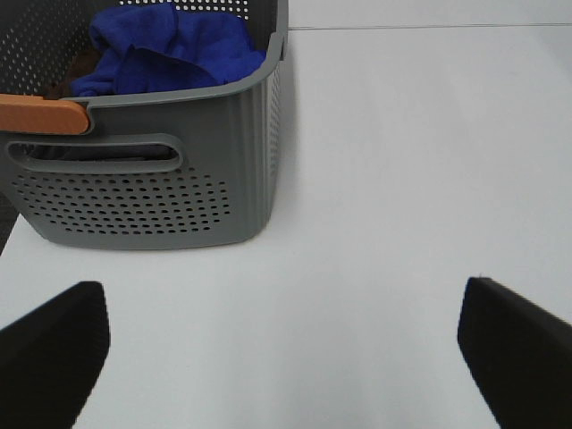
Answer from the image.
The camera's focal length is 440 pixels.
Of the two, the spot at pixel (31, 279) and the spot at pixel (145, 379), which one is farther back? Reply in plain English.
The spot at pixel (31, 279) is farther.

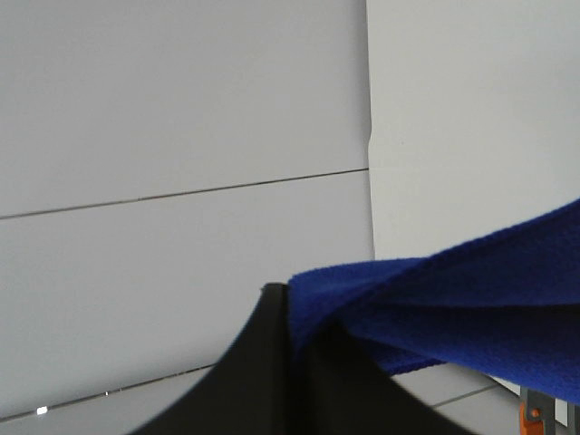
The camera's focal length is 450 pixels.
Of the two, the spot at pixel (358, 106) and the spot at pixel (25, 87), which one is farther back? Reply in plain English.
The spot at pixel (358, 106) is farther.

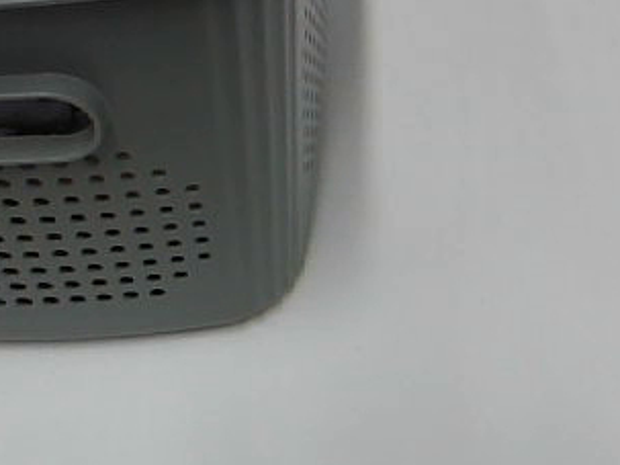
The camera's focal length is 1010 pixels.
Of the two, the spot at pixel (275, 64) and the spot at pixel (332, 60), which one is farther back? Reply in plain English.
The spot at pixel (332, 60) is farther.

